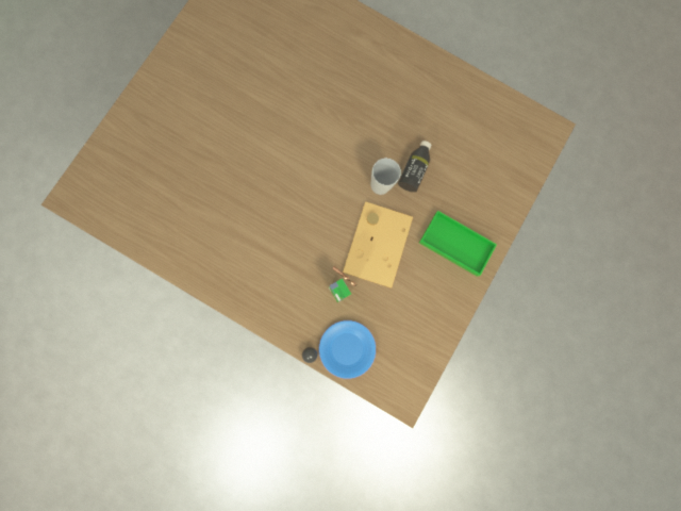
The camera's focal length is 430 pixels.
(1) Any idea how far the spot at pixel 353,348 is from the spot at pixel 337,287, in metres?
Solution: 0.202 meters
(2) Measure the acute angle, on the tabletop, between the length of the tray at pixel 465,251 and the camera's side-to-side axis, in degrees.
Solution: 30°
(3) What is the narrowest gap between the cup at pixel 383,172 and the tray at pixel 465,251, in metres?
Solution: 0.147 meters
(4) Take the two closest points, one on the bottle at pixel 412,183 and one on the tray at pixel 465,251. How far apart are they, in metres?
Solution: 0.081 meters
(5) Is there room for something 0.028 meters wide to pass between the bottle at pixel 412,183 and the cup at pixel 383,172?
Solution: no
